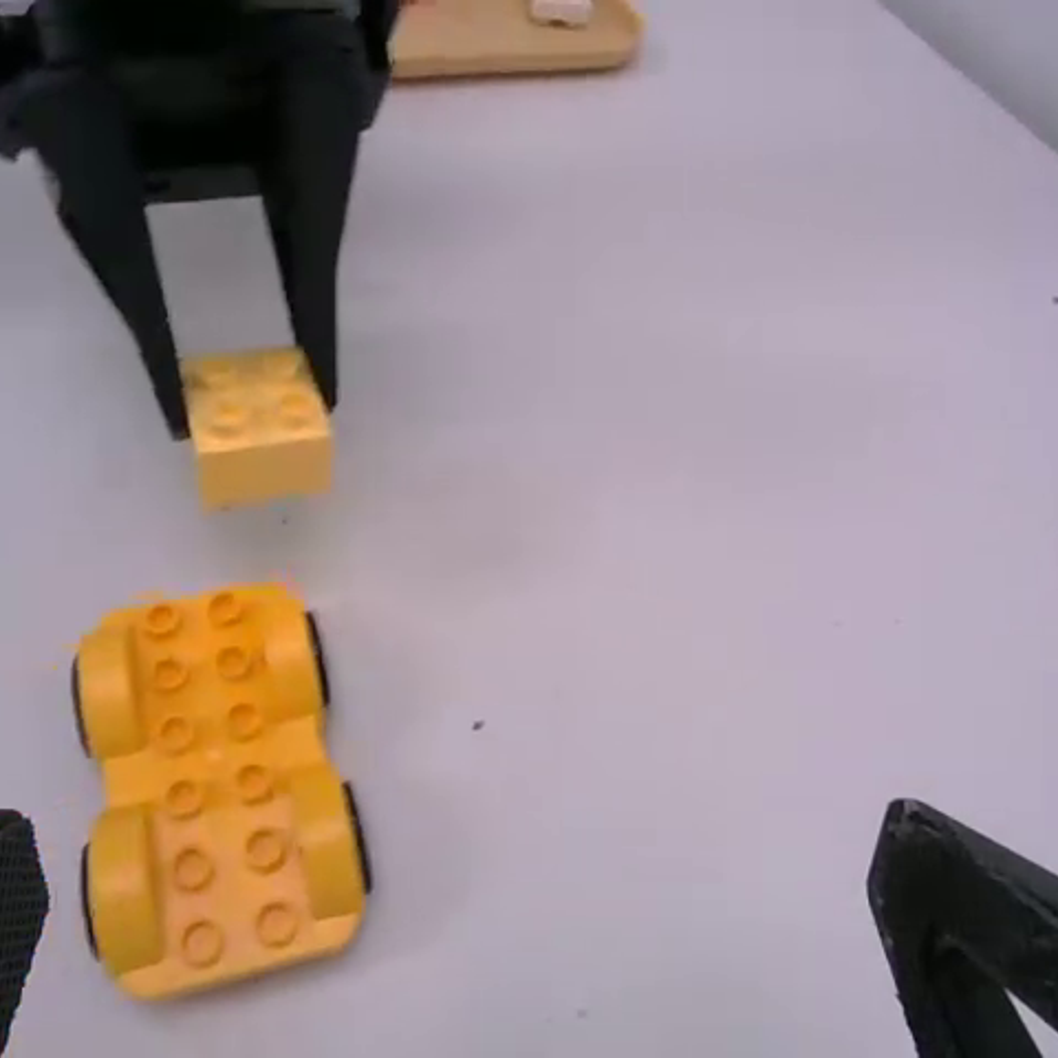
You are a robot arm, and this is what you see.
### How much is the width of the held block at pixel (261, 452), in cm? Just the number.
3.2

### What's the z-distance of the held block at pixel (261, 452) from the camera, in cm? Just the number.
19.7

